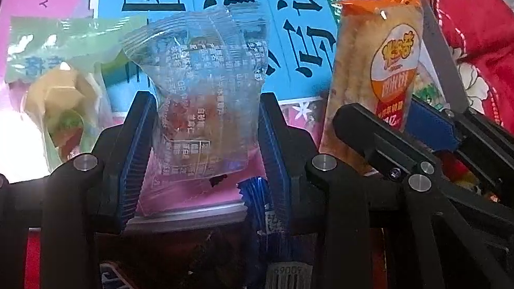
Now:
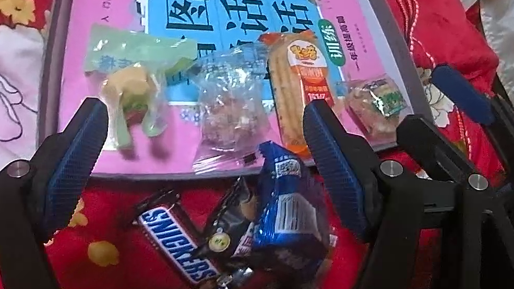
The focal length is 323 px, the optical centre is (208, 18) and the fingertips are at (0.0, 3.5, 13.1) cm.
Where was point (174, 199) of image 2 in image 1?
[122, 254]
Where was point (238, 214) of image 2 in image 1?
[213, 279]
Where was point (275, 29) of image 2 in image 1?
[270, 5]
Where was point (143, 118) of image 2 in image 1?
[80, 138]
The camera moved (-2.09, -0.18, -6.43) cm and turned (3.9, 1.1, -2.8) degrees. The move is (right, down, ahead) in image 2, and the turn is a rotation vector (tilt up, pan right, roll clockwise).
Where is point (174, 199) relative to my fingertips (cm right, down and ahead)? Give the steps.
Match in image 1: (122, 254)
Lens distortion: too large to triangulate
Depth by eye ≈ 15.5 cm
Right of the camera ≈ -1.9 cm
Down from the camera ≈ 9.9 cm
Offset = (right, down, depth) - fingertips = (-1.9, 9.9, 15.5) - (0.0, 3.5, 13.1) = (-1.9, 6.4, 2.4) cm
Would the fingertips close on that exact spot? no
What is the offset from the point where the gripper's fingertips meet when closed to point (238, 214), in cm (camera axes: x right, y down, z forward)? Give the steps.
Match in image 1: (213, 279)
Lens distortion: too large to triangulate
Depth by eye ≈ 14.7 cm
Right of the camera ≈ 1.6 cm
Down from the camera ≈ 10.3 cm
Offset = (right, down, depth) - fingertips = (1.6, 10.3, 14.7) - (0.0, 3.5, 13.1) = (1.6, 6.8, 1.6) cm
Would the fingertips close on that exact spot? no
